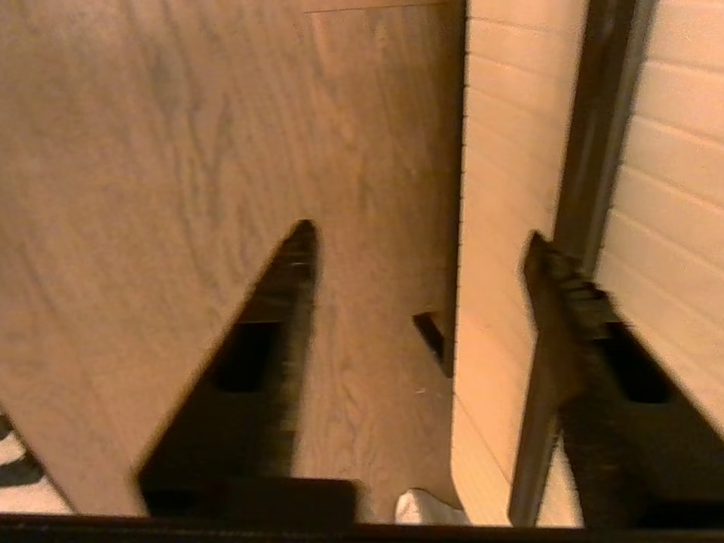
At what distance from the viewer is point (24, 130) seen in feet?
1.120

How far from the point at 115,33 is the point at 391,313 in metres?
0.347

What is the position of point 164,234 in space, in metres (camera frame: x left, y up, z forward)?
(0.164, 0.030, 0.408)

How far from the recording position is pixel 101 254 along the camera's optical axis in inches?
15.90

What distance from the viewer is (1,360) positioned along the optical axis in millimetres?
433

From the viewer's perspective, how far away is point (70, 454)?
511mm

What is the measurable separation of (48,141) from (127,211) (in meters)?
0.070

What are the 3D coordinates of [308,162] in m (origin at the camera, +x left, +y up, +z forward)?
(0.044, 0.091, 0.407)

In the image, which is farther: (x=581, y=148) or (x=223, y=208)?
(x=223, y=208)

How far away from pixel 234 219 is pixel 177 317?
0.375 ft

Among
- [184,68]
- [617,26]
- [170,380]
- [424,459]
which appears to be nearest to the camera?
[617,26]

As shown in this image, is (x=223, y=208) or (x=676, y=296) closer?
(x=676, y=296)

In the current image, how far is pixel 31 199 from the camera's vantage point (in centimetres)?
36.7

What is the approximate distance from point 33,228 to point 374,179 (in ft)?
0.896

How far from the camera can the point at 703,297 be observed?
0.171m

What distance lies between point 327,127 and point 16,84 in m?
0.212

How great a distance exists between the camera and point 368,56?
372mm

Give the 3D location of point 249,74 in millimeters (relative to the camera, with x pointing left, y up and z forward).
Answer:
(82, 144, 356)

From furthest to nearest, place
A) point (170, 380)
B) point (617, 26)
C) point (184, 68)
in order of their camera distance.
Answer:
point (170, 380) > point (184, 68) > point (617, 26)

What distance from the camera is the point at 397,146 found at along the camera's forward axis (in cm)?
42.0

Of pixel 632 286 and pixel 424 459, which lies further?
pixel 424 459

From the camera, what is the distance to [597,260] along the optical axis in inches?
8.78
